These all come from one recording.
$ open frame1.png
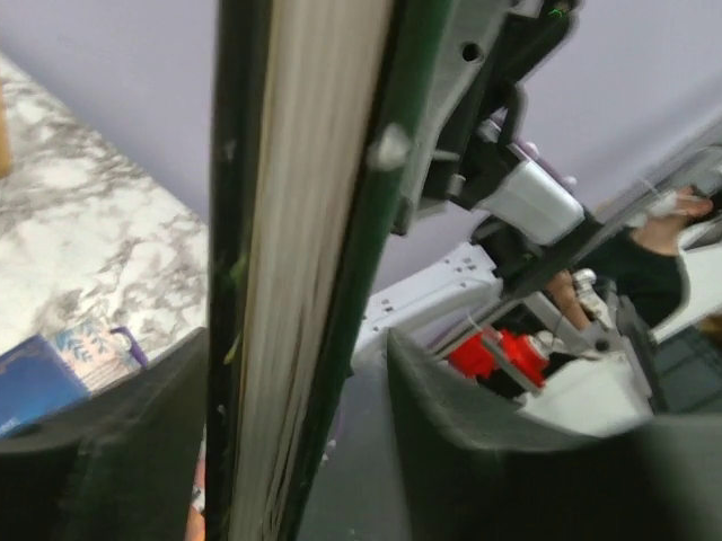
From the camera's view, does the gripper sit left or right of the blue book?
right
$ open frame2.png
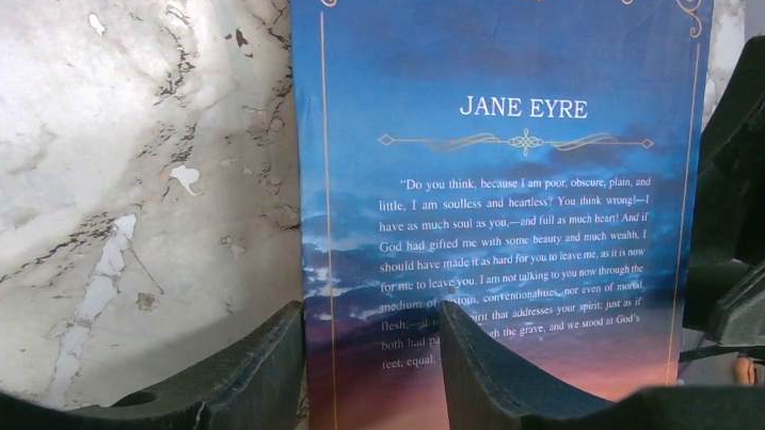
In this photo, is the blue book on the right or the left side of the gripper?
right
